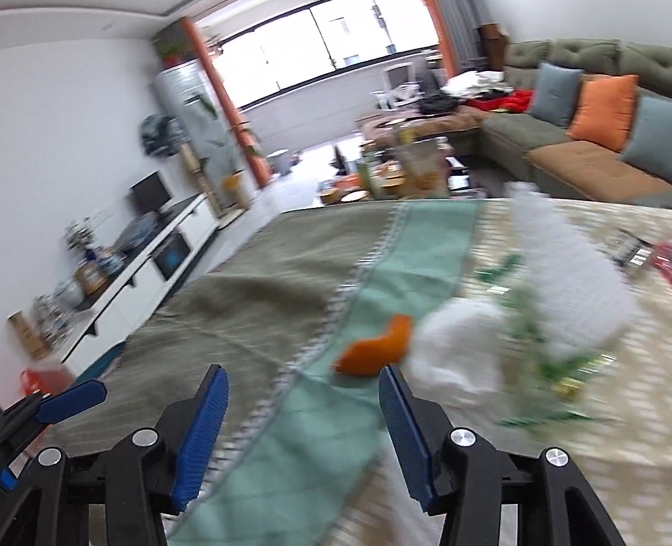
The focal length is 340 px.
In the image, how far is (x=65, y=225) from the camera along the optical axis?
1676 mm

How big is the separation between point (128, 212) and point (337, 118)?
10.469ft

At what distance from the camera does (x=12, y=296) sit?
121.1cm

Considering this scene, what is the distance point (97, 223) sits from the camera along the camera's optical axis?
1969 millimetres

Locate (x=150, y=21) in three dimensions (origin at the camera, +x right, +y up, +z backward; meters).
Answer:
(-1.786, 2.620, -2.381)

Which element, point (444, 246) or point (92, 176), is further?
point (92, 176)

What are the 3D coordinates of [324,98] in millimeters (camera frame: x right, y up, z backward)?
(-114, 2458, -4362)

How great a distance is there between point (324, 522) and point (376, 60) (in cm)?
502.6

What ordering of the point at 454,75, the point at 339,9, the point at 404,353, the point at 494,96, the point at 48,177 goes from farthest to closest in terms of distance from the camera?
the point at 339,9
the point at 454,75
the point at 494,96
the point at 48,177
the point at 404,353

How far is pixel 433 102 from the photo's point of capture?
2.431m

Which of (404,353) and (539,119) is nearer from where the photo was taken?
(404,353)

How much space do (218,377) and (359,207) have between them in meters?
0.329

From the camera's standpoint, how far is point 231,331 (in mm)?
298

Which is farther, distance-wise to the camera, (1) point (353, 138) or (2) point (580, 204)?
(1) point (353, 138)

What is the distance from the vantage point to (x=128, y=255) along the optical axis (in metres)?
1.970

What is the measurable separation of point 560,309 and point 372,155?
167.1 cm

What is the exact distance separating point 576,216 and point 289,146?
483.2cm

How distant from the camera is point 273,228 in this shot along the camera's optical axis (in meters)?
0.469

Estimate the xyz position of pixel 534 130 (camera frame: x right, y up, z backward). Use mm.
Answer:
(1093, 770, -1507)

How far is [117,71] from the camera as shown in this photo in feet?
7.623

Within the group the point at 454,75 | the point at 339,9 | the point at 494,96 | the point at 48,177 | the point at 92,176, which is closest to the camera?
the point at 48,177

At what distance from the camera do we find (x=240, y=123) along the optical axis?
3.359m

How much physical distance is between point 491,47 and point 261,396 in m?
3.553
